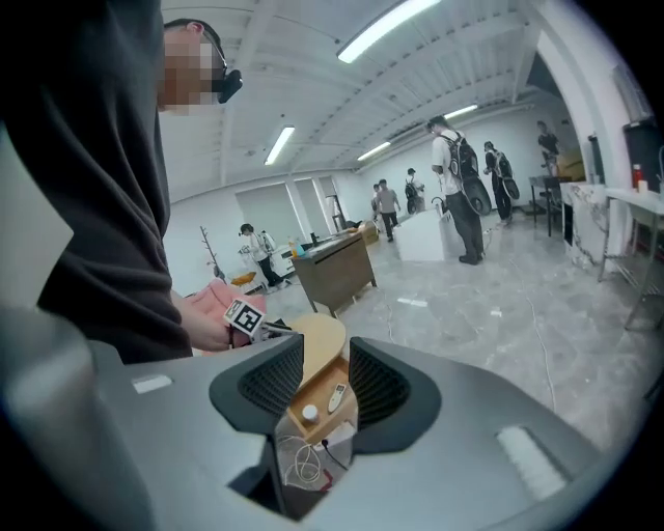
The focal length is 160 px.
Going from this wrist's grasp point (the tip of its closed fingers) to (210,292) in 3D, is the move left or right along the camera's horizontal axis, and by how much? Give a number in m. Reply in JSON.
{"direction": "left", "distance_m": 1.232}

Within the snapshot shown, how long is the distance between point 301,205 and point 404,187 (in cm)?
332.9

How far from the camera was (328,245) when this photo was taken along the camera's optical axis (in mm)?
1670

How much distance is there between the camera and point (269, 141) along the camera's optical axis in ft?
8.133

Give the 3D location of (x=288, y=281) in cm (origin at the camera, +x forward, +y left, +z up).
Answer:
(342.9, 91.8, -46.0)

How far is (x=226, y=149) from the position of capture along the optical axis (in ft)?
6.315

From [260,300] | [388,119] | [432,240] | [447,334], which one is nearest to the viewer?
[447,334]

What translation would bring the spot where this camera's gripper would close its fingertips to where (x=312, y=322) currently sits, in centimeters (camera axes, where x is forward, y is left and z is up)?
(84.6, 10.2, -33.4)

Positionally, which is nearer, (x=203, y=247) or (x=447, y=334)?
(x=447, y=334)

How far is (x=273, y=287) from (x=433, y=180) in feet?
17.020

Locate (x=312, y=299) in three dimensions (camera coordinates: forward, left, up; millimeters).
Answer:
(1792, 201, -446)

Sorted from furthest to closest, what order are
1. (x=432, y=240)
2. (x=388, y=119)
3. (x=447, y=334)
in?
(x=388, y=119), (x=432, y=240), (x=447, y=334)

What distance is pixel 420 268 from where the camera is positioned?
2034 mm

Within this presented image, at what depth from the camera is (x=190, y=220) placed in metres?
2.704

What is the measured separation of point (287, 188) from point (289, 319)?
3.760 meters

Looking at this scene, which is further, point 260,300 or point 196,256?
point 196,256

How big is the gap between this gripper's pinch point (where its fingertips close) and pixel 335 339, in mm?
723

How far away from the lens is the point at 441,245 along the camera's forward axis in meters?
1.901

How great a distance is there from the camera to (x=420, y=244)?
213.5 centimetres

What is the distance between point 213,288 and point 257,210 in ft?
9.451

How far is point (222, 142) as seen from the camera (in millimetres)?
1761

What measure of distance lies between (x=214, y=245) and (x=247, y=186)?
1.693 metres

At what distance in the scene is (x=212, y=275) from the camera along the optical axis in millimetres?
2984

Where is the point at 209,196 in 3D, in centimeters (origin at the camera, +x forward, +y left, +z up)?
(293.9, 278.1, 148.5)

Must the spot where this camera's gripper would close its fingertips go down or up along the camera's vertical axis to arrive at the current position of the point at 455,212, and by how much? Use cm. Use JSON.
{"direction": "up", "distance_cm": 62.7}

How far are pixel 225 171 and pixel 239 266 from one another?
6.790 feet

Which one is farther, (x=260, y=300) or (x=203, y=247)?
(x=203, y=247)
